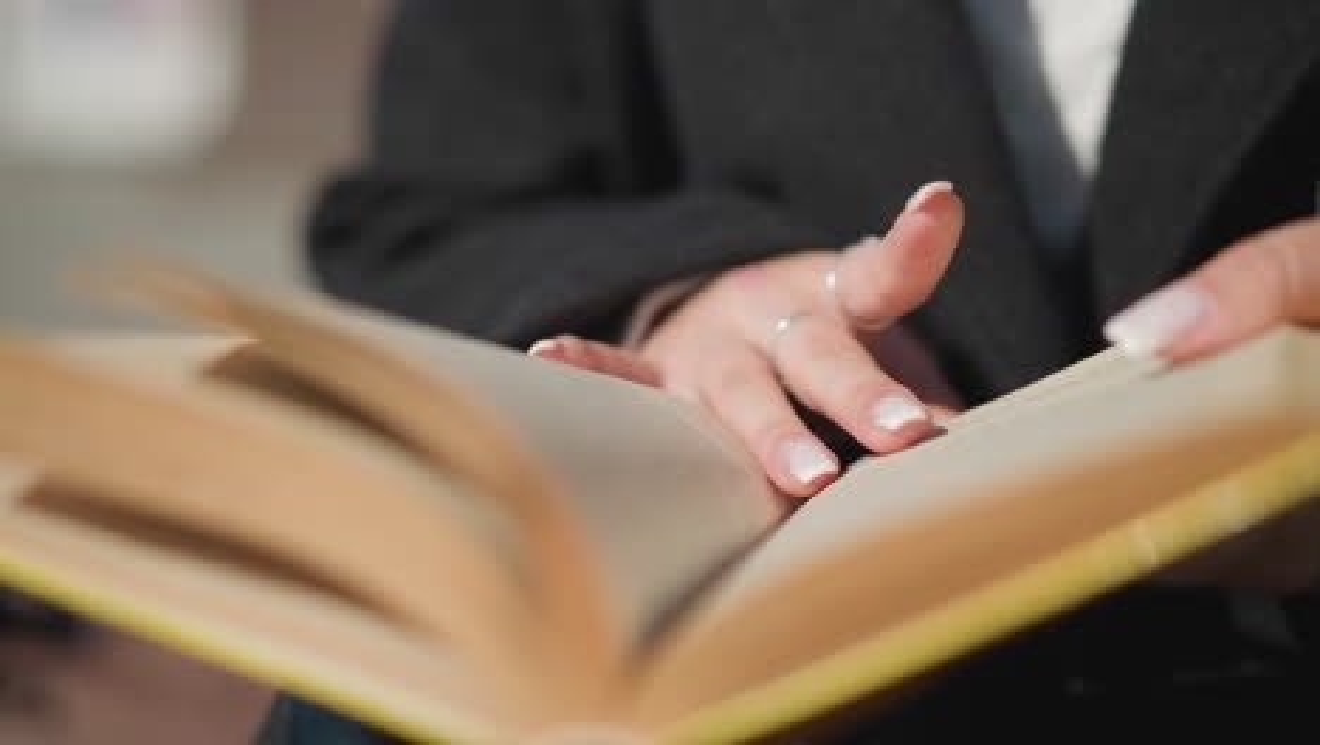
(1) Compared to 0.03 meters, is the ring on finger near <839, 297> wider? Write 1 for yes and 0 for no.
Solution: 0
